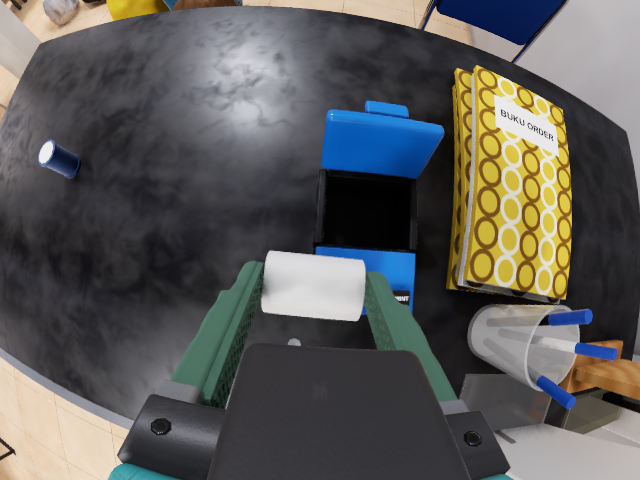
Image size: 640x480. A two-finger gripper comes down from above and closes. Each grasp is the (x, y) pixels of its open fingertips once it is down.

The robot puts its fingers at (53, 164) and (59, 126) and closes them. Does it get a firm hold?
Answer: No

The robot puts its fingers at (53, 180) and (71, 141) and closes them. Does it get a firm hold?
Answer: Yes

